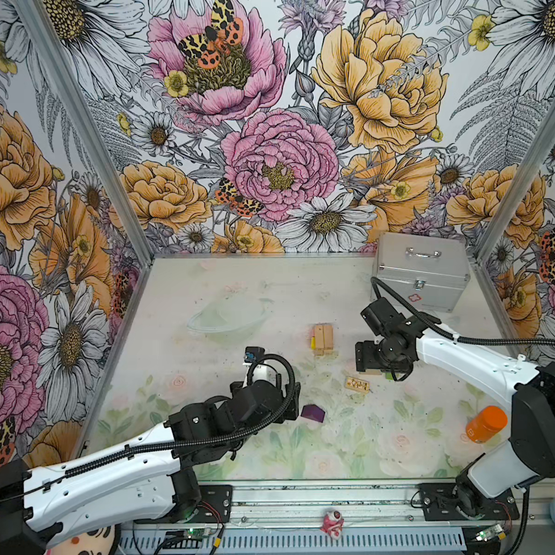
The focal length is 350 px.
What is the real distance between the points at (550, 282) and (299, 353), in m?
0.70
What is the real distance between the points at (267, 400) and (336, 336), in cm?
50.8
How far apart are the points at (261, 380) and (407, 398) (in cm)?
49.2
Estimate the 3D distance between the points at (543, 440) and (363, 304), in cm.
70.4
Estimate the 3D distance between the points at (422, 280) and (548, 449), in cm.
60.3
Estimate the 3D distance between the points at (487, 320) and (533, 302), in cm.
13.1
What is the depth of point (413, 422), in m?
0.88
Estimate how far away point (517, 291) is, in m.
1.09
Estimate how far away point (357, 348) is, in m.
0.82
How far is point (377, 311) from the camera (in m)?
0.71
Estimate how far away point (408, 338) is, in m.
0.62
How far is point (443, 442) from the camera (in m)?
0.84
